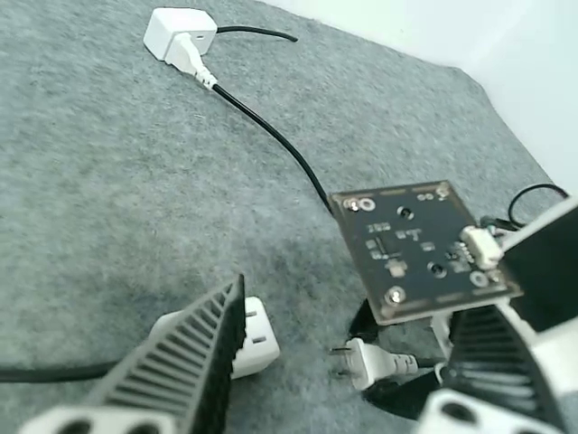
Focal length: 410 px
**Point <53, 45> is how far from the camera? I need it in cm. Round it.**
25 centimetres

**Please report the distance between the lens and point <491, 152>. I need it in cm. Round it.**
54 centimetres

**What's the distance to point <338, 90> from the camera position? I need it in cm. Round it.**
42 centimetres

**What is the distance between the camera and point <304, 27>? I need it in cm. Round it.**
47 centimetres

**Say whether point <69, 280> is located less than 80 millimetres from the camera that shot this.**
no

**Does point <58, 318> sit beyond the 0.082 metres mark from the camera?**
yes

